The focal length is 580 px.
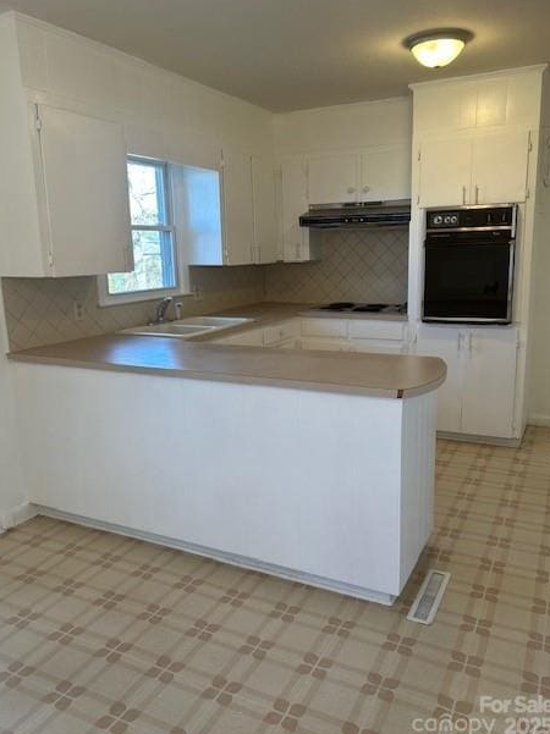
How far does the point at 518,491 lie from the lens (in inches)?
129

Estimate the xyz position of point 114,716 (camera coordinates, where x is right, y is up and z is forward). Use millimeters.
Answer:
(-496, -1079, 1800)

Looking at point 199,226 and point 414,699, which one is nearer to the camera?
point 414,699

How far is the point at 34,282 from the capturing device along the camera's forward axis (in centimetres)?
300

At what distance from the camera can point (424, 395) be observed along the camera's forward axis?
231cm

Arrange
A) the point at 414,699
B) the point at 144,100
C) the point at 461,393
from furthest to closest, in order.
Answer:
the point at 461,393 > the point at 144,100 > the point at 414,699

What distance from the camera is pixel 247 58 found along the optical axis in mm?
3170

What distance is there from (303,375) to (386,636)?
101 cm

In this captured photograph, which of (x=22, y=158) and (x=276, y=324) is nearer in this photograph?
(x=22, y=158)

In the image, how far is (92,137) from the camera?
2881mm

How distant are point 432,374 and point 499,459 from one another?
183cm

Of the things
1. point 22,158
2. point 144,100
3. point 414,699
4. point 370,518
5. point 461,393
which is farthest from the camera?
point 461,393

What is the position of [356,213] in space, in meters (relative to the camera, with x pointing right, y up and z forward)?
(0.61, 1.15, 4.27)

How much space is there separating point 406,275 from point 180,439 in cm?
272

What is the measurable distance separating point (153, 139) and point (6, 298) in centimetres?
125

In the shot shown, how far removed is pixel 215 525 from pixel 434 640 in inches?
39.3

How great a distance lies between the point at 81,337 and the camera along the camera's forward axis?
3.30m

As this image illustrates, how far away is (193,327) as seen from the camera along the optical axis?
12.5 ft

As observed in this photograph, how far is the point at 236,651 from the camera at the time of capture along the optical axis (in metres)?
2.07

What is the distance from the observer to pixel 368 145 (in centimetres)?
425

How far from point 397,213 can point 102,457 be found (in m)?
2.62

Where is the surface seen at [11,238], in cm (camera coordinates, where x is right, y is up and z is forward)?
(-125, 61, 275)

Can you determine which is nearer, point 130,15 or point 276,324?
point 130,15
